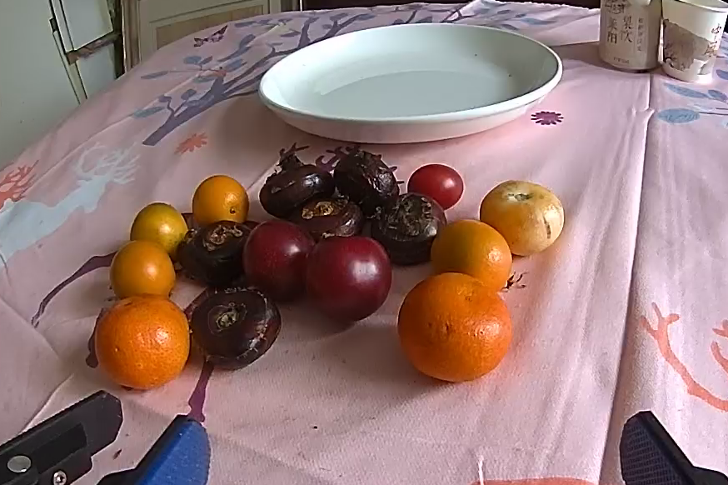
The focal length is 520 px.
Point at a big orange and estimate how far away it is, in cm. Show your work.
Pixel: (453, 325)
Edge pixels: (401, 305), (507, 350)
Size in the image = √((507 − 401)² + (350 − 305)²) = 115 px
Actual size ≈ 4.5 cm
Distance = focal length × actual size ÷ size in the image = 520 × 4.5 ÷ 115 = 20.3 cm
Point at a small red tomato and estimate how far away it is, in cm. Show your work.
Pixel: (439, 182)
Edge pixels: (414, 172), (461, 195)
Size in the image = √((461 − 414)² + (195 − 172)²) = 52 px
Actual size ≈ 3.0 cm
Distance = focal length × actual size ÷ size in the image = 520 × 3.0 ÷ 52 = 30.0 cm
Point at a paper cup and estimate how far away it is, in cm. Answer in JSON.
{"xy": [694, 20], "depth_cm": 38.9}
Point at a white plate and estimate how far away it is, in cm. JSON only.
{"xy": [421, 81], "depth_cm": 45.4}
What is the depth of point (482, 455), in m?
0.181
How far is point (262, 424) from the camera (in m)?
0.200
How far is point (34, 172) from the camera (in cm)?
40.8
